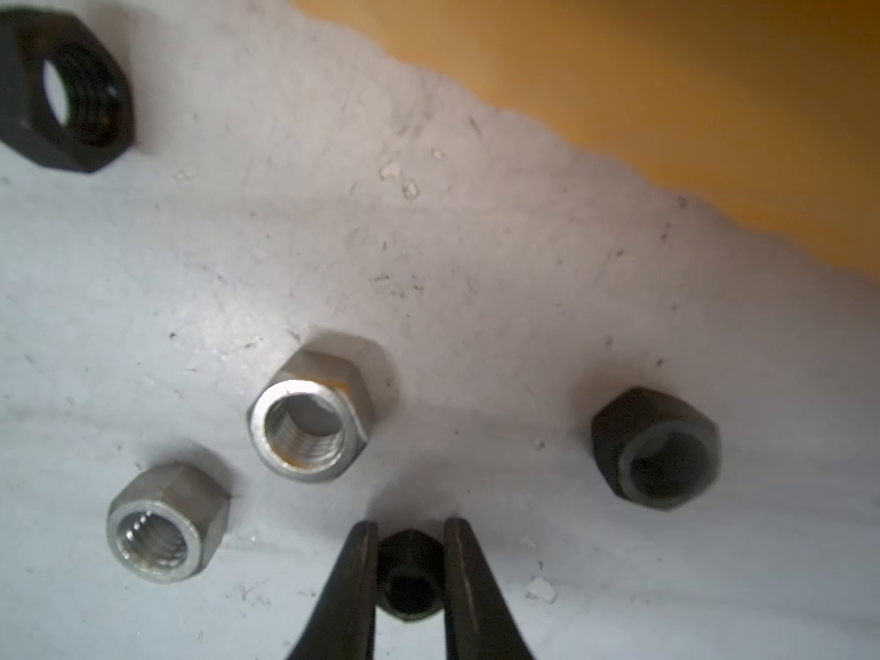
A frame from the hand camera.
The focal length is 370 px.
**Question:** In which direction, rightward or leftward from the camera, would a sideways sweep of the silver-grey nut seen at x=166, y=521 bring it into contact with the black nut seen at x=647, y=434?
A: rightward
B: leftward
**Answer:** A: rightward

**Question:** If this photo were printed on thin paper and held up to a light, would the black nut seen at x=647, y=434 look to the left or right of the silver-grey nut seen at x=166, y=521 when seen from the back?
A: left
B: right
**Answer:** A: left

